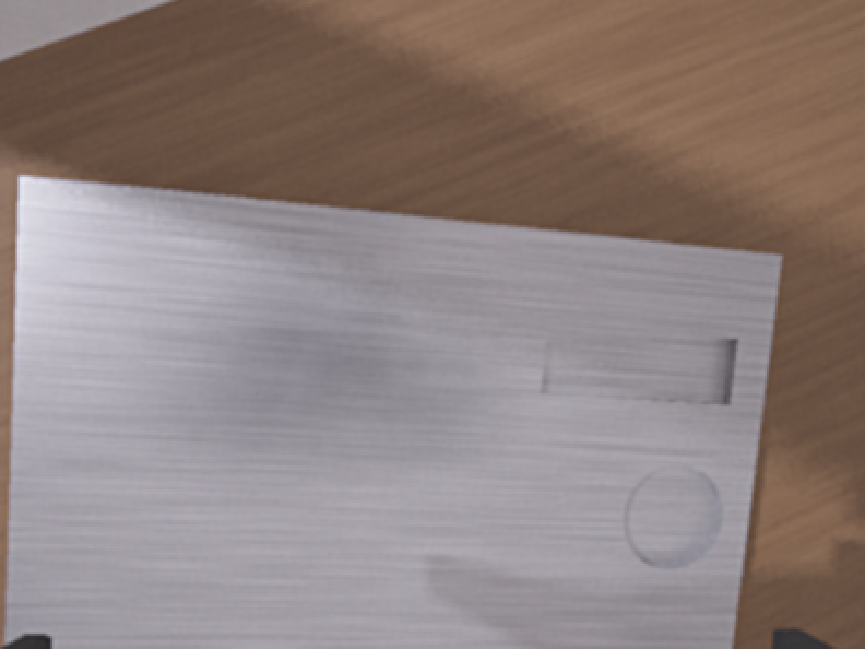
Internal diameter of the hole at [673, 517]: 3.2 cm
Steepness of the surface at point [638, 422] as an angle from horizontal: 0 deg
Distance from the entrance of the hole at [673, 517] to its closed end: 0.4 cm
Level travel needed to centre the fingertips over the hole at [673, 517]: 9.1 cm
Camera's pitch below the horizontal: 80 deg
